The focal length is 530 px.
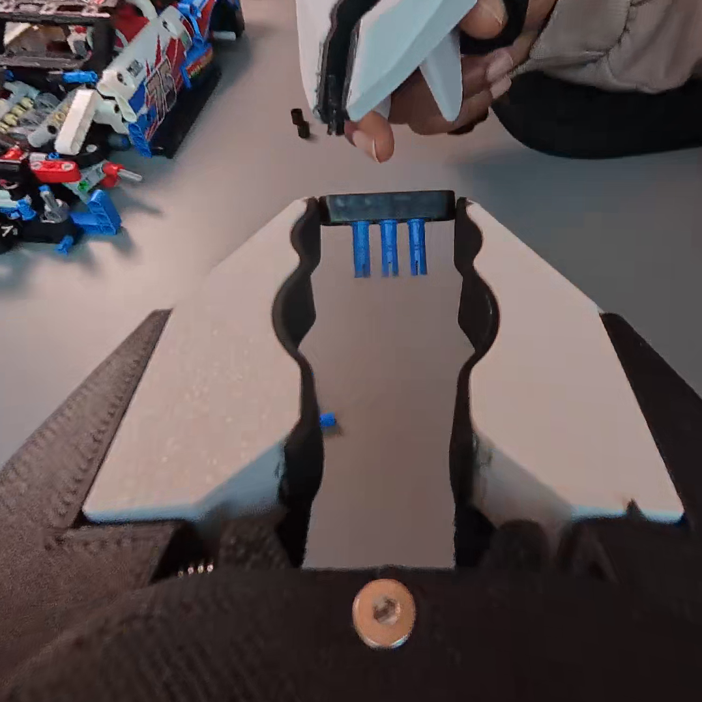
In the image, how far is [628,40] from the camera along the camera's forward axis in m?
0.246

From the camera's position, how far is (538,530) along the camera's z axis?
0.209 feet

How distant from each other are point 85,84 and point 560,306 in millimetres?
292

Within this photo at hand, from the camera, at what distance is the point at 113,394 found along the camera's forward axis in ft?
0.271

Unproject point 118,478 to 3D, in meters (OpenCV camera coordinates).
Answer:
(-0.029, 0.015, 0.072)

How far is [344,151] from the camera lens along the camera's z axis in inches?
11.69

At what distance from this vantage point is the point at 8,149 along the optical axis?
0.271 metres

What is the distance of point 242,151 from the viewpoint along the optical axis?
0.992 feet

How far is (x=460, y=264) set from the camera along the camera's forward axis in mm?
121

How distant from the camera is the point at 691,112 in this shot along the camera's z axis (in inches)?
10.72

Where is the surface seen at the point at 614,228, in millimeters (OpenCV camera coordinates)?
(135, -64, 253)

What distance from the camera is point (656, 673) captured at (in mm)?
51

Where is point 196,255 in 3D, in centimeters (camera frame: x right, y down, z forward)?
(-7.5, -5.0, 26.0)

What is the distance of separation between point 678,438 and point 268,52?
15.52 inches
